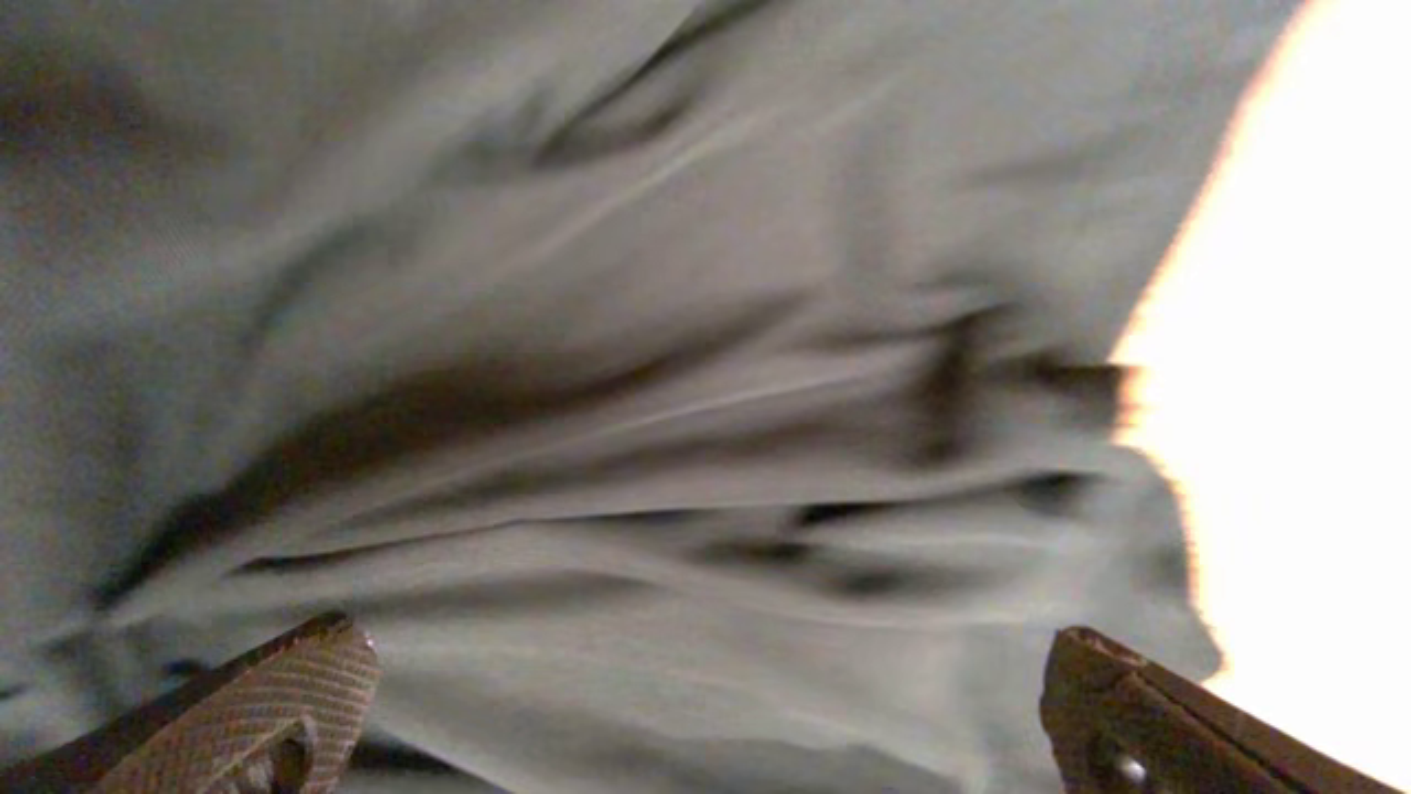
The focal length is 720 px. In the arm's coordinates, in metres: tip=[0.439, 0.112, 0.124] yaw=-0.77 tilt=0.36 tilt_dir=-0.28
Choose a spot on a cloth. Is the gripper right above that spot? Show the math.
Cloth: pixel (565, 318)
Where the gripper would land: (569, 395)
Gap right in the image ~ 0.000 m
Gap up in the image ~ 0.023 m
Image right, in the arm's axes = (cos(yaw), sin(yaw)) = (cos(-0.77), sin(-0.77)) = (0.718, -0.696)
Image up, in the arm's axes = (-sin(yaw), cos(yaw)) = (0.696, 0.718)
Move = gap right * image right + gap up * image up = 0.000 * (0.718, -0.696) + 0.023 * (0.696, 0.718) = (0.016, 0.017) m
Goal = tip + move = (0.439, 0.112) + (0.016, 0.017) = (0.455, 0.129) m
Distance to move = sqrt(0.016**2 + 0.017**2) = 0.023 m
Lined up (within 0.02 m)? 0.023 >= 0.02, so no
